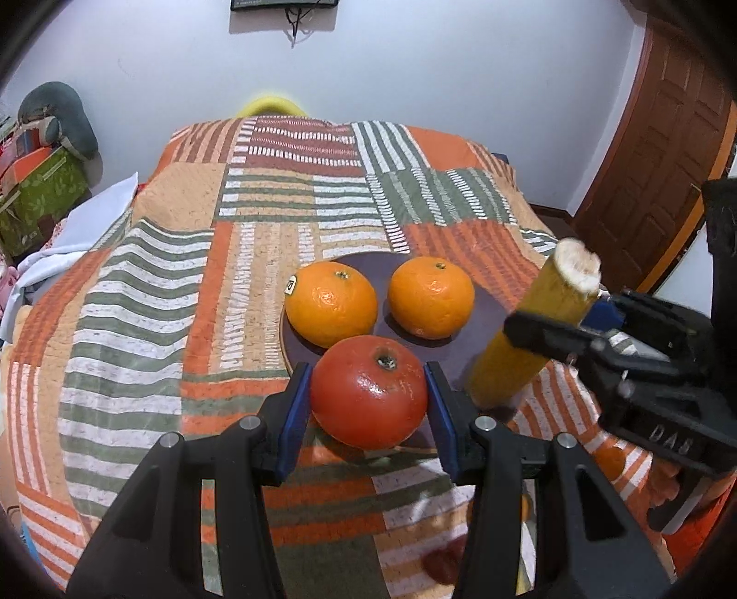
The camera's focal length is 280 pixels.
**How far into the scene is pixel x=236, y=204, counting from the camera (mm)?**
The estimated depth of pixel x=236, y=204 from the camera is 299 millimetres.

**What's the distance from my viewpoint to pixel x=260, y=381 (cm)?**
The range from the camera to pixel x=260, y=381 is 17.2 centimetres.

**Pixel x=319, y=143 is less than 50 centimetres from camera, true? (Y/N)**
Y

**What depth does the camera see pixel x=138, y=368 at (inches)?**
Pixel x=138, y=368 sits 5.9 inches from the camera.

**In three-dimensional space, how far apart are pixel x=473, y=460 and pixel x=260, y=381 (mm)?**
As the crow flies, pixel x=473, y=460 to pixel x=260, y=381 is 148 millimetres.

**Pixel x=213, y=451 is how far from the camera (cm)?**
The z-distance from the camera to pixel x=213, y=451 is 6.4 centimetres.

